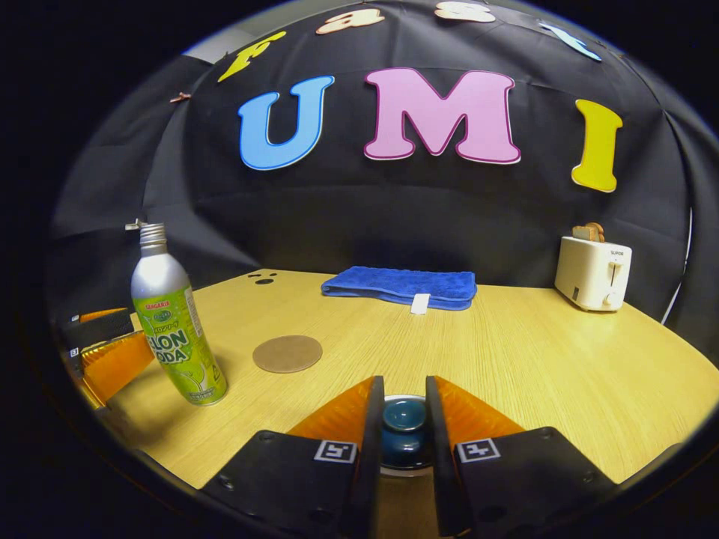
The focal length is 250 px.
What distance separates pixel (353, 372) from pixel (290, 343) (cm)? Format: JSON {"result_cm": 12.4}
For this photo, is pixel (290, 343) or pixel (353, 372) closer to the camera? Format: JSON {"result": "pixel (353, 372)"}
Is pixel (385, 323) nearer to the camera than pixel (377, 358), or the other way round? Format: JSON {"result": "pixel (377, 358)"}
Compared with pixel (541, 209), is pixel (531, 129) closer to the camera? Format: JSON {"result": true}
